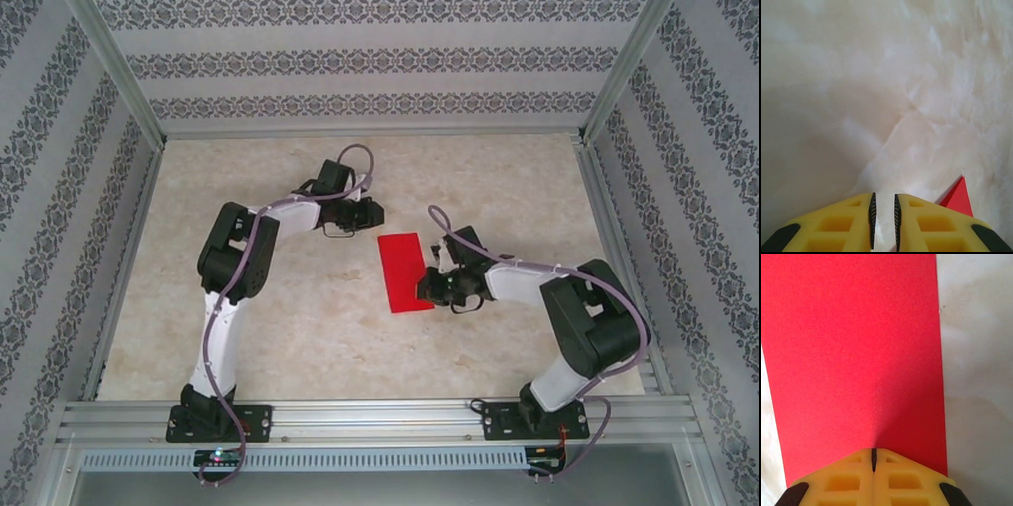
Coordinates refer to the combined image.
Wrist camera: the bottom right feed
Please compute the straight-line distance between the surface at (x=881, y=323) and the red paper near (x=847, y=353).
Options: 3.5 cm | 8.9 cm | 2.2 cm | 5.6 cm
2.2 cm
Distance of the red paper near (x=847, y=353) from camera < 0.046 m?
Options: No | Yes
No
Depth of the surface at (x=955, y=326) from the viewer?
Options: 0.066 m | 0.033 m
0.066 m
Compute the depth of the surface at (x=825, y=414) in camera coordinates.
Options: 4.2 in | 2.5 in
4.2 in
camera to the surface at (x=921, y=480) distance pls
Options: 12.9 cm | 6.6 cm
6.6 cm
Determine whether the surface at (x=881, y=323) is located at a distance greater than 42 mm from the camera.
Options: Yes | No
Yes
